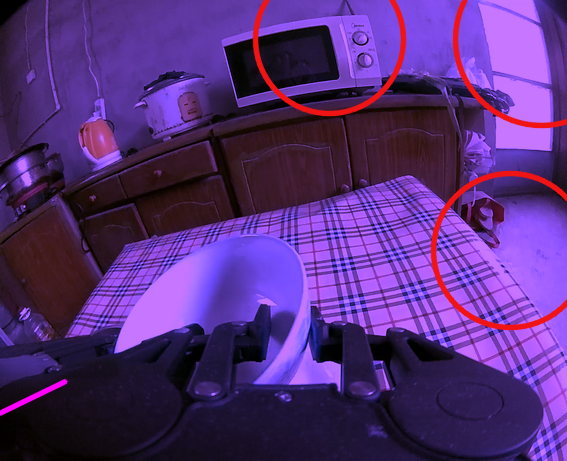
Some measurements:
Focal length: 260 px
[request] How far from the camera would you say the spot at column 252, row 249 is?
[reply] About 161 millimeters from the camera.
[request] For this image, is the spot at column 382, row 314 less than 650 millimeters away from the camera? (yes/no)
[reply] yes
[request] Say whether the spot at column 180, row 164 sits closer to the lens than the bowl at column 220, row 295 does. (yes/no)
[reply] no
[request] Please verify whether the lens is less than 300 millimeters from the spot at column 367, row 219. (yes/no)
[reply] no
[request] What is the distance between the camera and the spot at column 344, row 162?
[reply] The camera is 739 millimeters from the spot at column 344, row 162.
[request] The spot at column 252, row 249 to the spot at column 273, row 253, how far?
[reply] roughly 18 millimeters
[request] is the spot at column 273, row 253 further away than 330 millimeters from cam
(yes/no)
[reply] no
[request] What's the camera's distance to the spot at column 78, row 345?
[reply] 125 millimeters.
